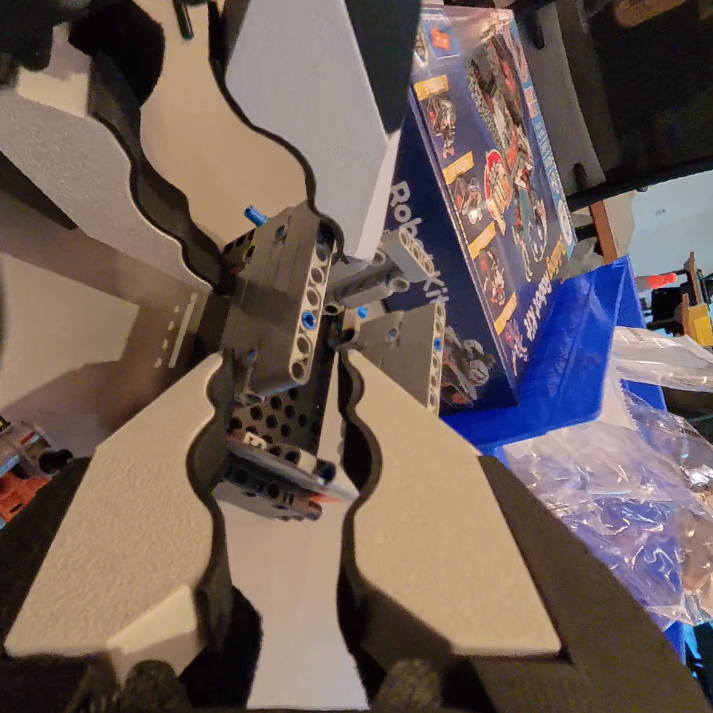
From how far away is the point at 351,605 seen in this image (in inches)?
2.84

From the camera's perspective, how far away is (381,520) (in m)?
0.08

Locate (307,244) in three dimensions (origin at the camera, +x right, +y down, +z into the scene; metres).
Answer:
(-0.016, -0.032, 0.154)

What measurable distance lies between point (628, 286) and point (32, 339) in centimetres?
49.3

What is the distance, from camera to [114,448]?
8.7cm

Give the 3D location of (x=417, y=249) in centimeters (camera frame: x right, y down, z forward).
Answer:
(1.9, -3.6, 18.5)

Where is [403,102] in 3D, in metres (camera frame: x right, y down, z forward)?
(0.008, -0.050, 0.108)

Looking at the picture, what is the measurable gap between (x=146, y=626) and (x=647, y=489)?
0.39 meters

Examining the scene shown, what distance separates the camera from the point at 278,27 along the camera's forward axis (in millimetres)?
90

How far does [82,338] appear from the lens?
15.5 centimetres

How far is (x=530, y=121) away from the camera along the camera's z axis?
48.0 cm

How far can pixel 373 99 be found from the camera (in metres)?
0.11

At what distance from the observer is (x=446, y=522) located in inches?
3.17

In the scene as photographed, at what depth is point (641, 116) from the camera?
3.890ft
